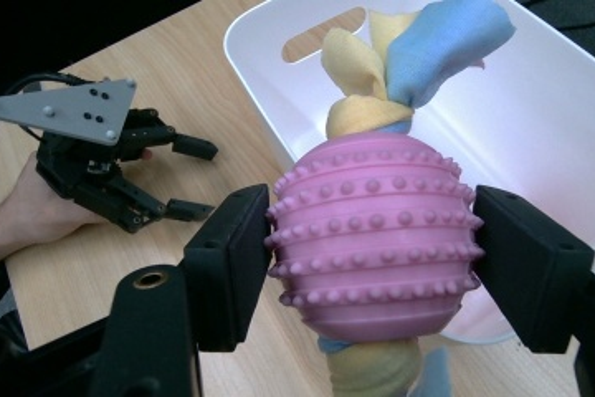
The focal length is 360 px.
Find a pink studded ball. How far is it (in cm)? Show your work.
Position in the image: (374, 222)
Endpoints: (373, 133), (373, 339)
Apparent size = 339 - 133 = 206 px
True size ≈ 4.8 cm
Depth = focal length * true size / apparent size = 360 * 4.8 / 206 = 8.4 cm
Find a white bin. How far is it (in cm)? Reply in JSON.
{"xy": [552, 134], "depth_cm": 26.0}
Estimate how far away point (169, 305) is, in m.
0.061
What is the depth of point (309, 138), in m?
0.367
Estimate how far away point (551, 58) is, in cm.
23.4
